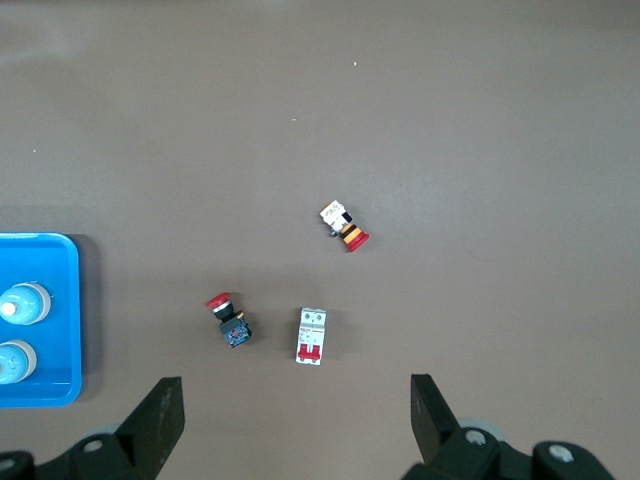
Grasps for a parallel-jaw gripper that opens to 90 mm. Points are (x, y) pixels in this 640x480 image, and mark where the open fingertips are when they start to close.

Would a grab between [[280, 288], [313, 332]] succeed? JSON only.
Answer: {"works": false, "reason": "finger_hits_object"}

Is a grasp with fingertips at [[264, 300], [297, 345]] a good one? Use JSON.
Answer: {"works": false, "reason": "finger_hits_object"}

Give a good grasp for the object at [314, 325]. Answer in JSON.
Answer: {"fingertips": [[292, 329], [330, 333]]}

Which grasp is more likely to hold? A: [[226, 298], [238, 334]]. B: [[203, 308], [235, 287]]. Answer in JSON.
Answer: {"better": "B", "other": "too_narrow"}

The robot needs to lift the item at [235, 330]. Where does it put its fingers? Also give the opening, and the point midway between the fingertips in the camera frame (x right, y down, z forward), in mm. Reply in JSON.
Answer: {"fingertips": [[216, 326], [249, 306]], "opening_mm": 59, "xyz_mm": [-138, 115, 594]}

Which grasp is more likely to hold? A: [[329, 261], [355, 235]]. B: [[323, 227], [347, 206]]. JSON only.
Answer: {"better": "B", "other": "finger_hits_object"}

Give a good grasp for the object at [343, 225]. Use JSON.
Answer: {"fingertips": [[329, 238], [356, 214]]}

